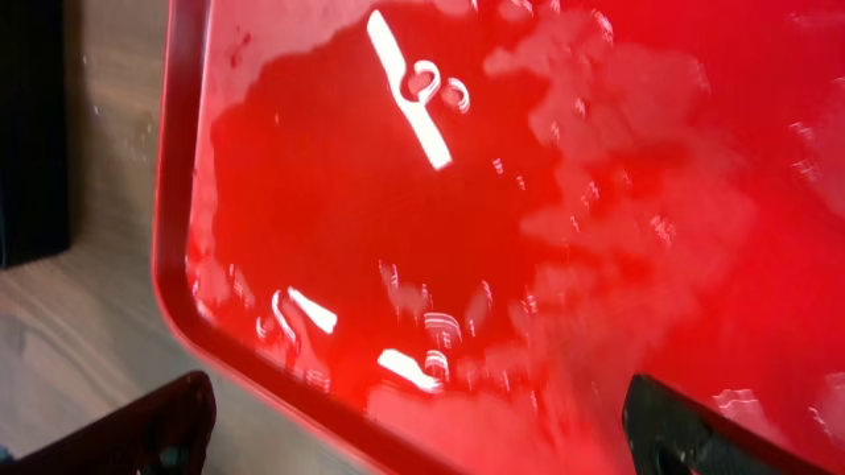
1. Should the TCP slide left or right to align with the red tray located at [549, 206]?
To grasp the red tray located at [549, 206], the jaws have to slide right.
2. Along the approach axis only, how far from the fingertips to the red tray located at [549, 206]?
The red tray located at [549, 206] lies ahead of the gripper tips, along the gripper axis, by 8.3cm.
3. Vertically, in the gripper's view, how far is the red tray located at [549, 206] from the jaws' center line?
In the end effector frame, the vertical misalignment between the approach axis and the red tray located at [549, 206] is 1.3cm up.
